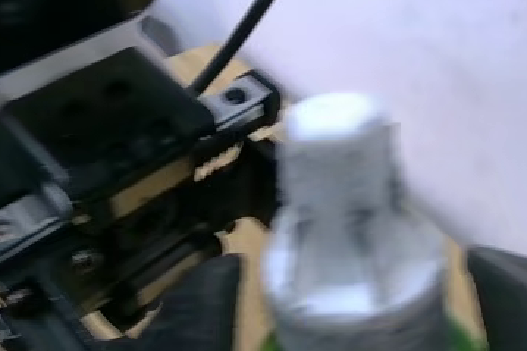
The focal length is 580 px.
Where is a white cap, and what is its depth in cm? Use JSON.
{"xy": [354, 262], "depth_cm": 8.7}
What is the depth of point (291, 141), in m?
0.081
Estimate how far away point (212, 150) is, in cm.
13.9
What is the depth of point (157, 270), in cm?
14.7
